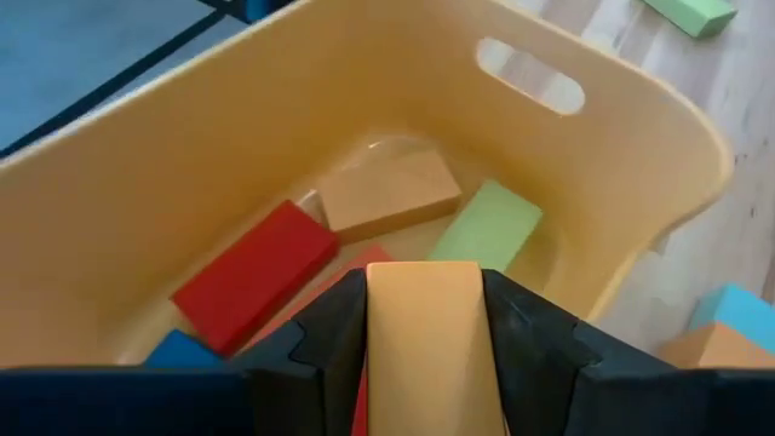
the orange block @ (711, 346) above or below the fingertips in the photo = below
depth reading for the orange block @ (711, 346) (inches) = 5
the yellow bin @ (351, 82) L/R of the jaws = left
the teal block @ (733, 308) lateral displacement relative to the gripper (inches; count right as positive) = 5
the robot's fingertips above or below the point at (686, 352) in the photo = above
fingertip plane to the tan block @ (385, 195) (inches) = 3
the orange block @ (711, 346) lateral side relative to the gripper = right
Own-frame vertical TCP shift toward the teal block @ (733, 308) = down
